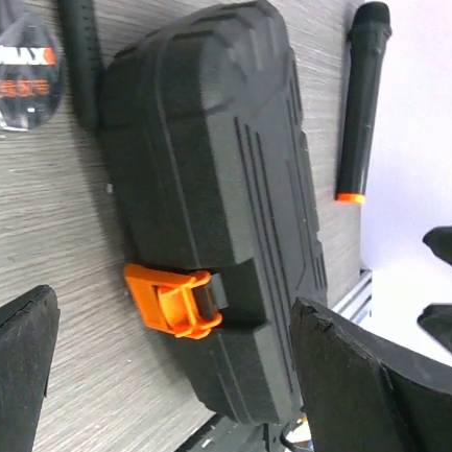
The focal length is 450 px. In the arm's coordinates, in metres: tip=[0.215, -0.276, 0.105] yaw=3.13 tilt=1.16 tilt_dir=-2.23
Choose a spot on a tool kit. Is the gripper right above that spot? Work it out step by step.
Tool kit: at (203, 138)
Spot straight below the gripper: (6, 285)
Offset right in the picture ≈ 0.053 m
Offset up in the picture ≈ 0.067 m
Picture right, in the arm's axes = (cos(yaw), sin(yaw)) = (cos(3.13), sin(3.13)) = (-1.000, 0.012)
Picture up, in the arm's axes = (-sin(yaw), cos(yaw)) = (-0.012, -1.000)
Move = offset right · picture right + offset up · picture up = 0.053 · (-1.000, 0.012) + 0.067 · (-0.012, -1.000) = (-0.054, -0.066) m
New position = tip + move = (0.215, -0.276) + (-0.054, -0.066) = (0.161, -0.342) m
Distance to move = √((-0.054)² + (-0.066)²) = 0.085 m
Lined up (within 0.02 m)? 0.085 ≥ 0.02, so no
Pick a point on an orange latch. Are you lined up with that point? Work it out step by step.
Orange latch: at (162, 289)
Spot straight below the gripper: (6, 285)
Offset right in the picture ≈ 0.064 m
Offset up in the picture ≈ -0.005 m
Picture right, in the arm's axes = (cos(yaw), sin(yaw)) = (cos(3.13), sin(3.13)) = (-1.000, 0.012)
Picture up, in the arm's axes = (-sin(yaw), cos(yaw)) = (-0.012, -1.000)
Move = offset right · picture right + offset up · picture up = 0.064 · (-1.000, 0.012) + (-0.005) · (-0.012, -1.000) = (-0.064, 0.006) m
New position = tip + move = (0.215, -0.276) + (-0.064, 0.006) = (0.151, -0.270) m
Distance to move = √((-0.064)² + 0.006²) = 0.064 m
Lined up (within 0.02 m)? 0.064 ≥ 0.02, so no
